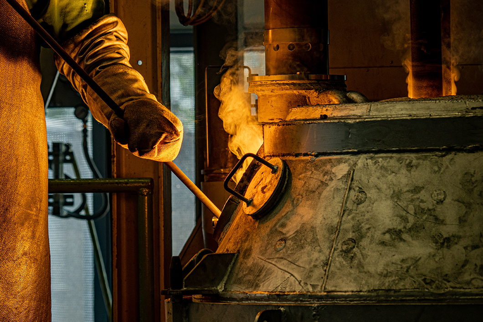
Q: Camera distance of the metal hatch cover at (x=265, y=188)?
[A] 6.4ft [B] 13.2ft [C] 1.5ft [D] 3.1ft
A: [A]
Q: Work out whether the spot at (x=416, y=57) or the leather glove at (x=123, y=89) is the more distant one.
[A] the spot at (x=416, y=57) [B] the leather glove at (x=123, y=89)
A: [A]
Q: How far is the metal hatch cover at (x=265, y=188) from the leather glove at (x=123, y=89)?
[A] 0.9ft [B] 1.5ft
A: [B]
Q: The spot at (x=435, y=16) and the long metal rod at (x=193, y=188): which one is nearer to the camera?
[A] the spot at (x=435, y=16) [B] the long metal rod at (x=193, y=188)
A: [B]
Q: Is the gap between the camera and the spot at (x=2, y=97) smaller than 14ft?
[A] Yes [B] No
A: [A]
